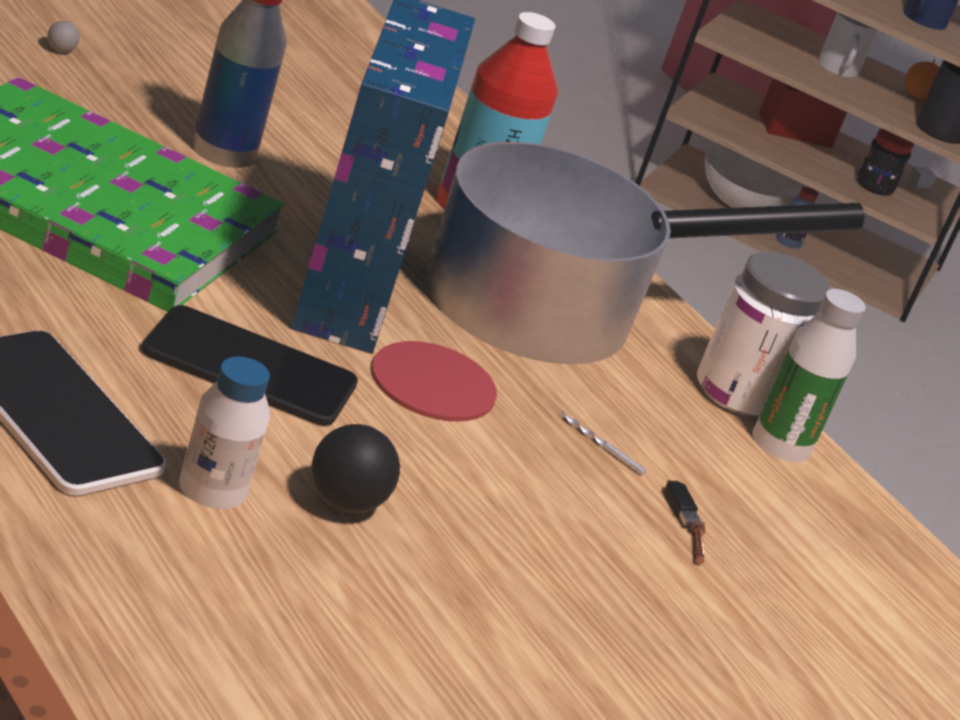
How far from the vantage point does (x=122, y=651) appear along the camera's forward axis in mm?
1163

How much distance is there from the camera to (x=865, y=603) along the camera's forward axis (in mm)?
1414

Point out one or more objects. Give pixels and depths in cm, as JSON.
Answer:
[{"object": "bottle", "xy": [810, 379], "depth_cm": 150.1}, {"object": "ball", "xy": [63, 36], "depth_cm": 173.0}]

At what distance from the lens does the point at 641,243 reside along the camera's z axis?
1627 mm

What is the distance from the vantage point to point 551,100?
1.66 metres

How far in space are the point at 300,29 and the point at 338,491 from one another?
2.426 ft

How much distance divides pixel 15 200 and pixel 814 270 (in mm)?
590

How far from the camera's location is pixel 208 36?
1.86m

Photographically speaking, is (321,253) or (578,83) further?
(578,83)

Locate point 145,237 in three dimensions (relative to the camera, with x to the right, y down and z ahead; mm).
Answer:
(-240, -88, 1489)

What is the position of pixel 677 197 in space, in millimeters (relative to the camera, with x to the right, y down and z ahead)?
(340, -280, 3576)

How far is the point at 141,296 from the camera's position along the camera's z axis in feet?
4.81

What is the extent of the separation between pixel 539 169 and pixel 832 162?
1956 millimetres

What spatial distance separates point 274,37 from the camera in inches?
63.63

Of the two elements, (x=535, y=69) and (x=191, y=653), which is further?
(x=535, y=69)

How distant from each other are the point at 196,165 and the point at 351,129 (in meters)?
0.23

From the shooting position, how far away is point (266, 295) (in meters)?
1.52

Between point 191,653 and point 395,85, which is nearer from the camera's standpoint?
point 191,653
